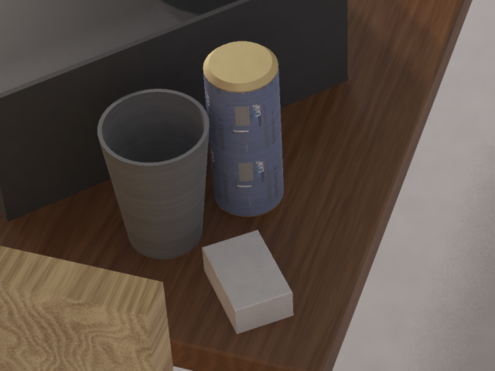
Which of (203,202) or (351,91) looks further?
(351,91)

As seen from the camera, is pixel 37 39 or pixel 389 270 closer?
pixel 37 39

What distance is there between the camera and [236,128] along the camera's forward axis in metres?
1.239

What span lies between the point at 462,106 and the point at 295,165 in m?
1.296

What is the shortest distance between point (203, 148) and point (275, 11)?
0.156 meters

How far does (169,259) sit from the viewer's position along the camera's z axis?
1281 millimetres

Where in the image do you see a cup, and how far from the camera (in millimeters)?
(162, 187), 1216 millimeters

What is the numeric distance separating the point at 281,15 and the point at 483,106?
1317mm

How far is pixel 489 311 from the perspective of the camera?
2321mm

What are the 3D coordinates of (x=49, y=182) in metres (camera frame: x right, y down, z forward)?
(-0.148, -0.003, 1.312)

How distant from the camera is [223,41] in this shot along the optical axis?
4.302ft

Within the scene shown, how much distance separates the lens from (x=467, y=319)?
2.312 m

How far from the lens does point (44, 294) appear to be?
767 mm

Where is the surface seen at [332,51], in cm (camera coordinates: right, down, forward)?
(6.7, -10.6, 137.9)

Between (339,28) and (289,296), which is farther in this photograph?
(339,28)

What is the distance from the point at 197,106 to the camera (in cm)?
123.7

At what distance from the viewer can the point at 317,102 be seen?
1.394m

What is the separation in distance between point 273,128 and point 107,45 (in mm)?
251
